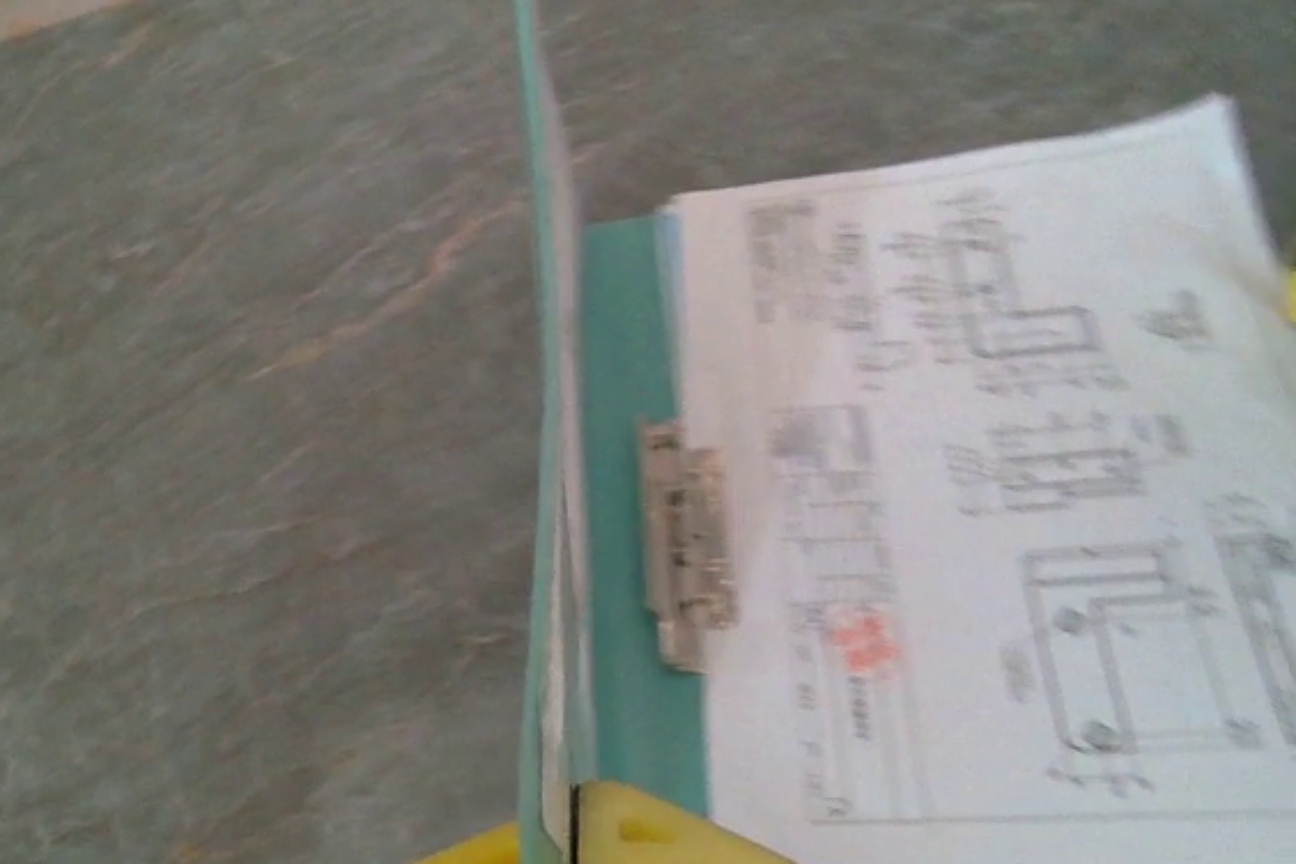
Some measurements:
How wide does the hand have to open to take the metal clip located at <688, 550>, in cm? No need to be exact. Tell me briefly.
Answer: The physical width of the metal clip located at <688, 550> comes out to 3 centimetres.
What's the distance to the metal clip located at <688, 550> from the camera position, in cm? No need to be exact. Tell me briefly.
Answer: The range from the camera to the metal clip located at <688, 550> is 32 centimetres.
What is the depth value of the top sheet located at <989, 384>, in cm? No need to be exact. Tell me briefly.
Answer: From the viewpoint of this photo, the top sheet located at <989, 384> is 32 centimetres away.
